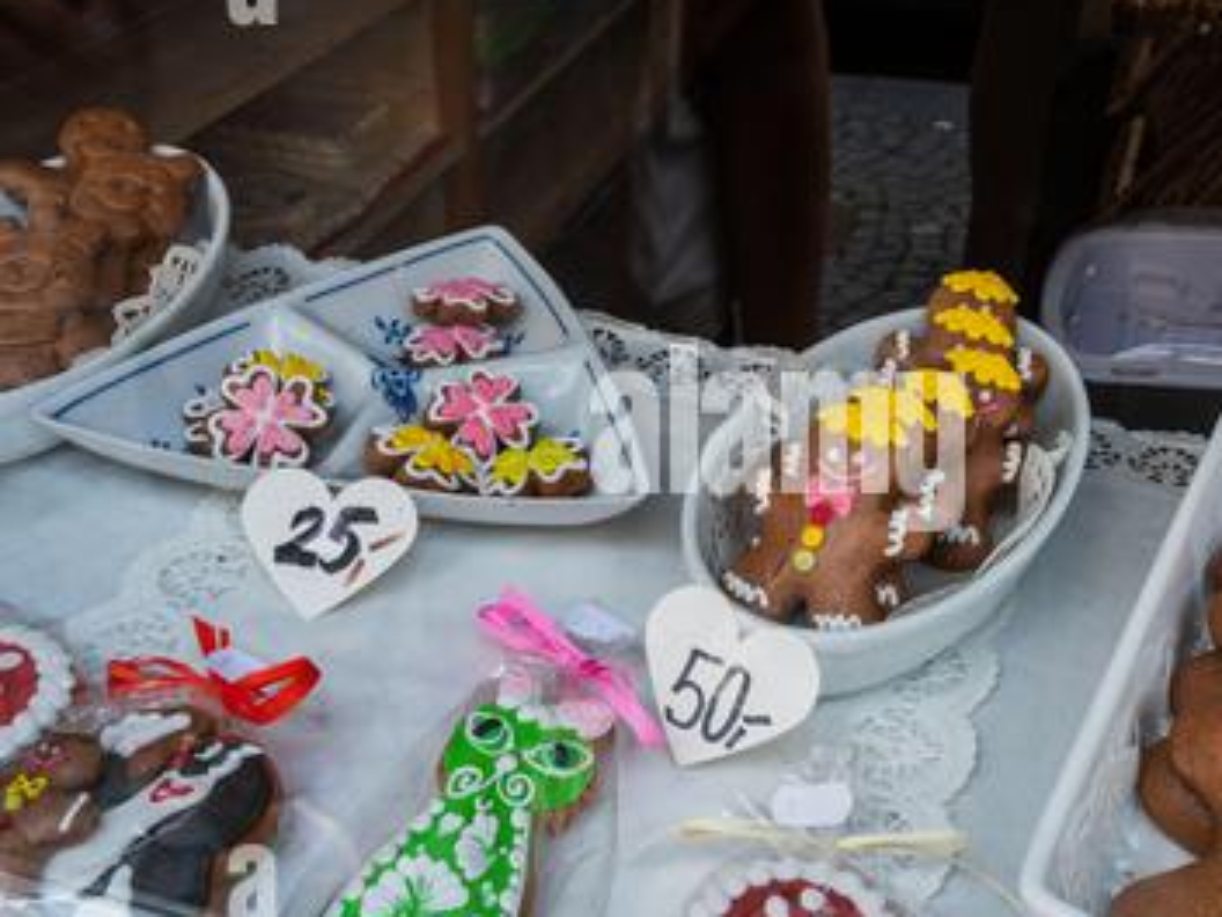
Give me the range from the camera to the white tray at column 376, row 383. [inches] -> 42.0
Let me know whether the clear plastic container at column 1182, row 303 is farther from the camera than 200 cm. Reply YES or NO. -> NO
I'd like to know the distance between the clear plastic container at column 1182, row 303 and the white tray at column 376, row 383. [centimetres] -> 37.4
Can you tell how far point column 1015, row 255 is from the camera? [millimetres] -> 1122
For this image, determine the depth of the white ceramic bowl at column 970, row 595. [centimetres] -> 90.2
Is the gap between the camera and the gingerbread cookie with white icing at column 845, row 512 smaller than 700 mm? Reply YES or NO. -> NO
